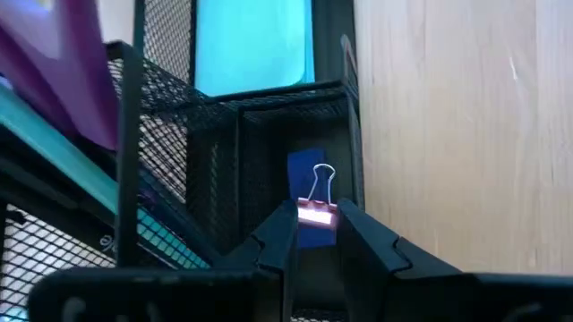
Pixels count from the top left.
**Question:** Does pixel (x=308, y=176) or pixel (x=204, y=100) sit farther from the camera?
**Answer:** pixel (x=308, y=176)

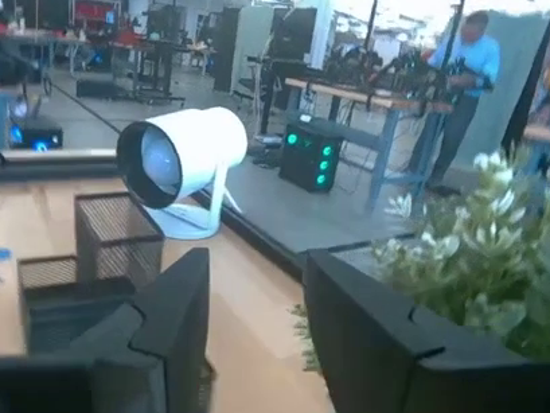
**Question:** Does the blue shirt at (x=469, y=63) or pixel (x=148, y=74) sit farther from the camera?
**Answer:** pixel (x=148, y=74)

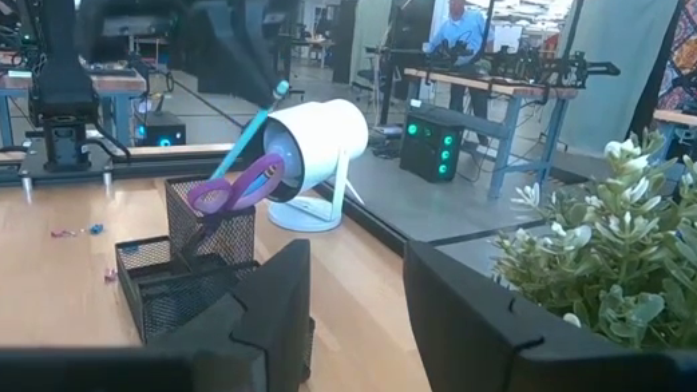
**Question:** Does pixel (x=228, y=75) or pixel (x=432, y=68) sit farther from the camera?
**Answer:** pixel (x=432, y=68)

